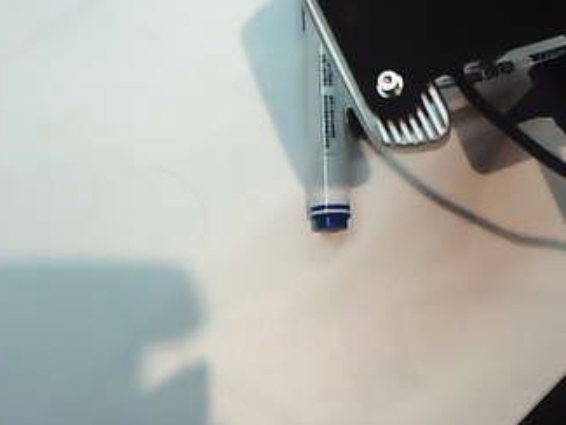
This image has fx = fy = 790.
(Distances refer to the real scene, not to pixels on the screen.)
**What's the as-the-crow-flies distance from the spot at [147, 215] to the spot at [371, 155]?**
About 9.1 centimeters apart.

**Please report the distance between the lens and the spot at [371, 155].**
32.0 centimeters or so.

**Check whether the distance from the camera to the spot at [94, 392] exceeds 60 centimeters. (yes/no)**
No

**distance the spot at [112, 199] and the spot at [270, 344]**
Roughly 8.1 centimeters in a straight line.

